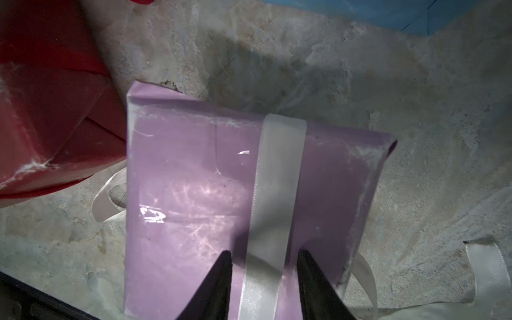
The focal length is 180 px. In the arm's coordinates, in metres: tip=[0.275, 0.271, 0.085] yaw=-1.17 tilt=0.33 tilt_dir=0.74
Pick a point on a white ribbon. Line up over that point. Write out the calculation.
White ribbon: at (279, 171)
Going straight down, the gripper lands at: (261, 259)
Offset right in the image ≈ 0.009 m
Offset up in the image ≈ 0.045 m
Image right, in the arm's axes = (cos(yaw), sin(yaw)) = (cos(-1.17), sin(-1.17)) = (0.390, -0.921)
Image up, in the arm's axes = (-sin(yaw), cos(yaw)) = (0.921, 0.390)
Move = offset right · image right + offset up · image up = 0.009 · (0.390, -0.921) + 0.045 · (0.921, 0.390) = (0.045, 0.009) m
New position = tip + move = (0.275, 0.271) + (0.045, 0.009) = (0.320, 0.280) m
Distance to move = √(0.045² + 0.009²) = 0.046 m
Lined up already (within 0.02 m)? 0.046 ≥ 0.02, so no
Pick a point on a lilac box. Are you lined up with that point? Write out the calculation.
Lilac box: at (180, 180)
Going straight down, the gripper lands at: (261, 259)
Offset right in the image ≈ -0.044 m
Offset up in the image ≈ 0.038 m
Image right, in the arm's axes = (cos(yaw), sin(yaw)) = (cos(-1.17), sin(-1.17)) = (0.390, -0.921)
Image up, in the arm's axes = (-sin(yaw), cos(yaw)) = (0.921, 0.390)
Move = offset right · image right + offset up · image up = -0.044 · (0.390, -0.921) + 0.038 · (0.921, 0.390) = (0.018, 0.055) m
New position = tip + move = (0.275, 0.271) + (0.018, 0.055) = (0.293, 0.326) m
Distance to move = √(0.018² + 0.055²) = 0.058 m
Lined up (within 0.02 m)? 0.058 ≥ 0.02, so no
